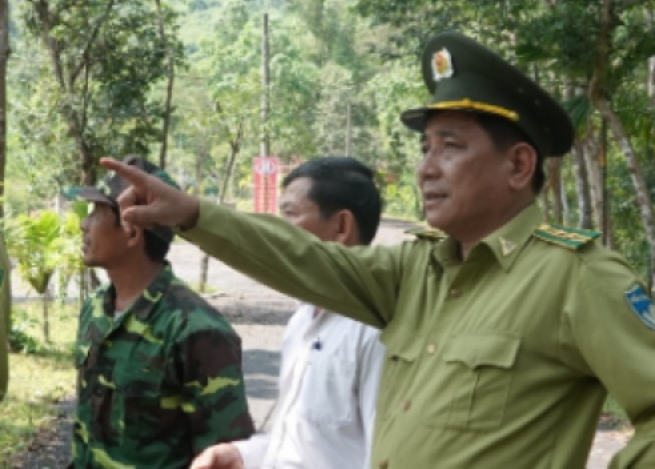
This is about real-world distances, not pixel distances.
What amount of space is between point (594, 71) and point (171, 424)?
411 inches

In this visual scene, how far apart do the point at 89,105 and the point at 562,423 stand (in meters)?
17.7

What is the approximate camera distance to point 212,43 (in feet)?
133

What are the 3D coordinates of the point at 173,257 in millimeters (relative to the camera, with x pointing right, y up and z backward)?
(-4501, -688, -33545)

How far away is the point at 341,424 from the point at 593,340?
1.01 metres

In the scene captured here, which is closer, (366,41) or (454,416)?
(454,416)

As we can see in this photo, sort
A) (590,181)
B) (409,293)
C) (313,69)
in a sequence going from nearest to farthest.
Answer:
(409,293) < (590,181) < (313,69)

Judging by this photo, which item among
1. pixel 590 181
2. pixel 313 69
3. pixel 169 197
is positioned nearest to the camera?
pixel 169 197

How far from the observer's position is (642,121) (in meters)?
13.4

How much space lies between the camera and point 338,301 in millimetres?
2412

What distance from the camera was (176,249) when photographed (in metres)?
34.4

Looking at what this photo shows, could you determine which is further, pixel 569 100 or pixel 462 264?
pixel 569 100

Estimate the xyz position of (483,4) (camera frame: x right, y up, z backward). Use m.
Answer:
(1.93, 2.83, -14.33)

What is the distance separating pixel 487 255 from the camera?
7.64 feet

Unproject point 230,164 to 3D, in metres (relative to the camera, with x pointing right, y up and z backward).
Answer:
(-2.30, 1.66, -27.38)

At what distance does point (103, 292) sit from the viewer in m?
3.24

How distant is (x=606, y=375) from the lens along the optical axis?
206cm

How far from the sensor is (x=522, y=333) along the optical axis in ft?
7.10

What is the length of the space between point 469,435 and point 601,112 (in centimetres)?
1131

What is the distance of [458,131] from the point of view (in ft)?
7.58

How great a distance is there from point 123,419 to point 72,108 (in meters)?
16.2

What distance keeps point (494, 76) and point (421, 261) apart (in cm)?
43

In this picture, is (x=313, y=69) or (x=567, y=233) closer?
(x=567, y=233)
